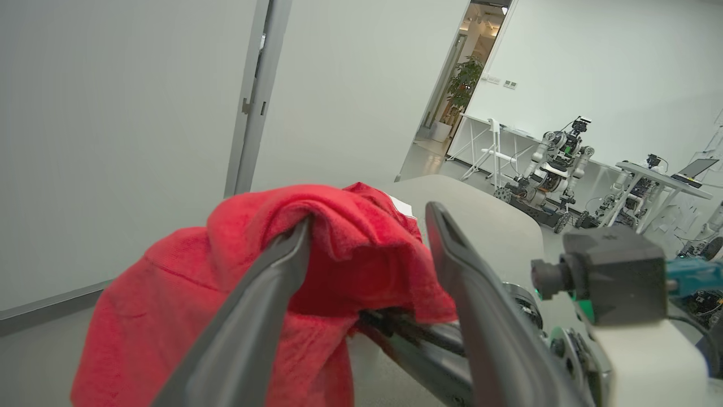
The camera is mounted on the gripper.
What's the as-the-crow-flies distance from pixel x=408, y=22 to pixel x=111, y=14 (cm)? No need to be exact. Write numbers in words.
eighty-seven centimetres
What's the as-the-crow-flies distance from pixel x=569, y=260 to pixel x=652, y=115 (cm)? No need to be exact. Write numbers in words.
four hundred twelve centimetres
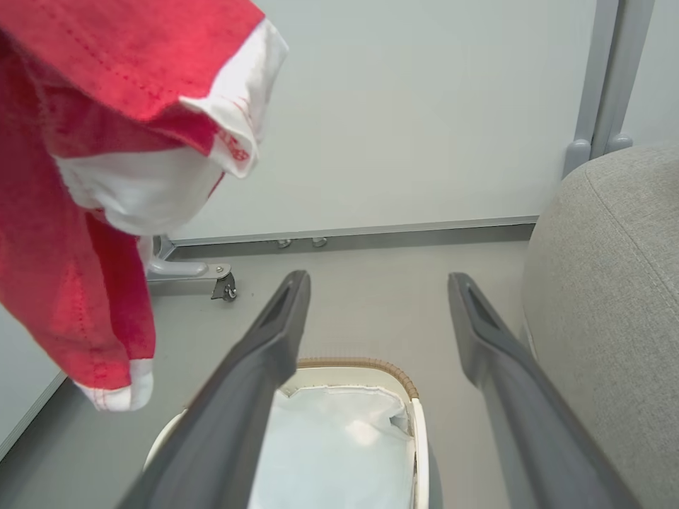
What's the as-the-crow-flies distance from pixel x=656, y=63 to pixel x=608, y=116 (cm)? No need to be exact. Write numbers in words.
nine centimetres
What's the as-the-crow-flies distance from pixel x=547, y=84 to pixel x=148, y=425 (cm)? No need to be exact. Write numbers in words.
eighty-nine centimetres
